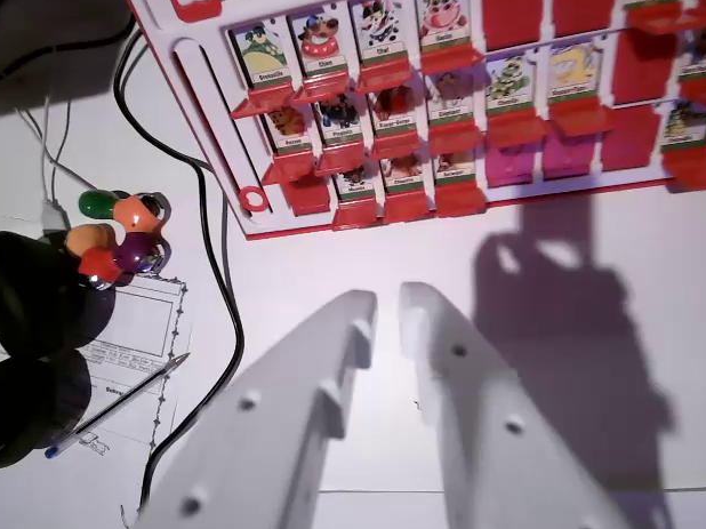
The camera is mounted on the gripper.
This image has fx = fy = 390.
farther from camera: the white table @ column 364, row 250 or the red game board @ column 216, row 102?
The farther one is the white table.
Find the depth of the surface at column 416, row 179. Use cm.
About 24.5 centimeters.
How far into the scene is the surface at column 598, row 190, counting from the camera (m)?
Estimated at 0.240 meters.
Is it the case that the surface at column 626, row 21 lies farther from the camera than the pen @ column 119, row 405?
No.
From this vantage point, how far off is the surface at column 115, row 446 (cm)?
About 30.5 centimeters.
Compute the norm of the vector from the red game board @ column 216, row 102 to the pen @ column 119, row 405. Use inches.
It's about 9.3 inches.
